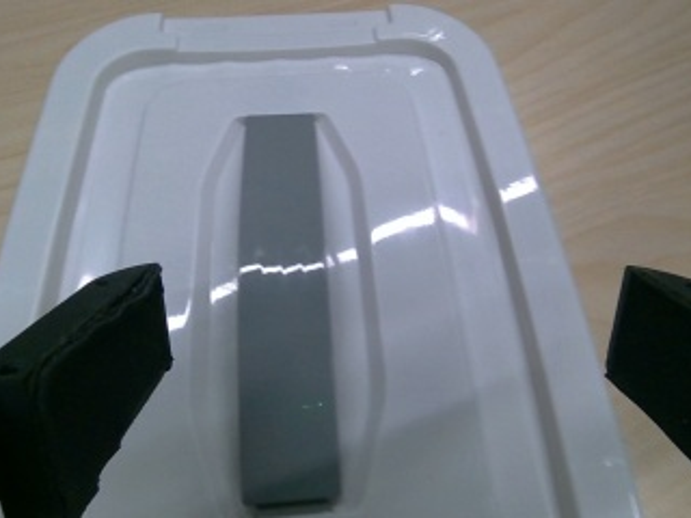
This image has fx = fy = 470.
Question: I need to know which of the white lid at x=158, y=195 and pixel x=128, y=491 is farther from the camera.
Options: the white lid at x=158, y=195 | pixel x=128, y=491
Answer: the white lid at x=158, y=195

Question: Which is further into the scene, pixel x=93, y=201 or pixel x=134, y=454?
Options: pixel x=134, y=454 | pixel x=93, y=201
Answer: pixel x=93, y=201

Question: Is pixel x=290, y=409 located more distant from the camera compared to pixel x=76, y=59?
Options: Yes | No
Answer: No

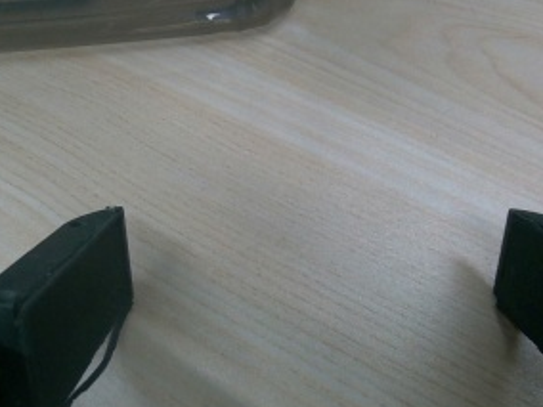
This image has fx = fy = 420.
Question: I need to know which of pixel x=60, y=0 and the tabletop at x=331, y=142 is farther from the camera.
Options: pixel x=60, y=0 | the tabletop at x=331, y=142
Answer: pixel x=60, y=0

Question: Which is further into the scene, pixel x=138, y=327 or pixel x=20, y=262?
Options: pixel x=20, y=262 | pixel x=138, y=327
Answer: pixel x=138, y=327

Question: Is pixel x=419, y=385 located more distant from the camera compared to pixel x=46, y=404?
Options: No | Yes
Answer: Yes

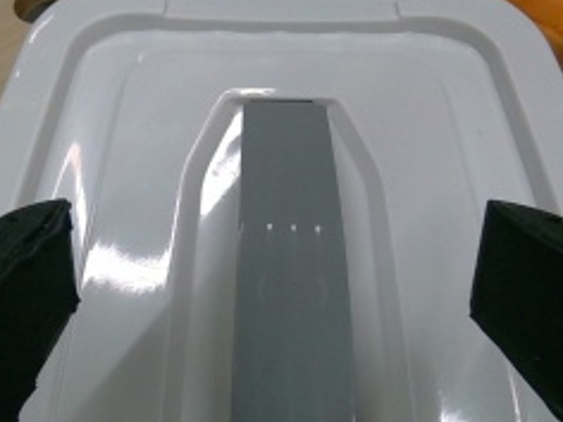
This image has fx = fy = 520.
Question: I need to know which of the grey handle at x=294, y=275 and pixel x=537, y=313 is farther from the camera.
Options: pixel x=537, y=313 | the grey handle at x=294, y=275
Answer: the grey handle at x=294, y=275

Question: Which is further into the scene, pixel x=328, y=392 or pixel x=382, y=253?
Options: pixel x=382, y=253 | pixel x=328, y=392
Answer: pixel x=382, y=253

Question: Is pixel x=187, y=246 located more distant from the camera compared to pixel x=528, y=261?
Options: Yes | No
Answer: Yes

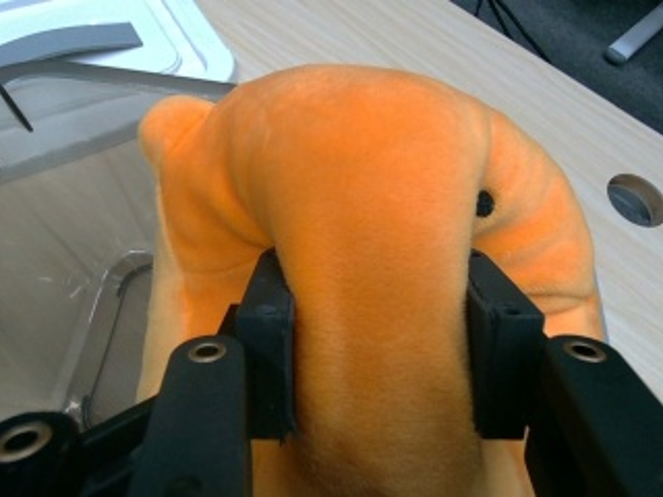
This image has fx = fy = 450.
Question: I need to know which of pixel x=212, y=183 and pixel x=307, y=361 is farther from the camera.
Options: pixel x=212, y=183 | pixel x=307, y=361
Answer: pixel x=212, y=183

Question: Which is further into the scene, pixel x=560, y=203 or the orange plush at x=369, y=195?
Options: the orange plush at x=369, y=195 | pixel x=560, y=203
Answer: pixel x=560, y=203

Question: Is pixel x=612, y=160 located more distant from the camera compared to pixel x=212, y=266?
Options: Yes | No
Answer: Yes

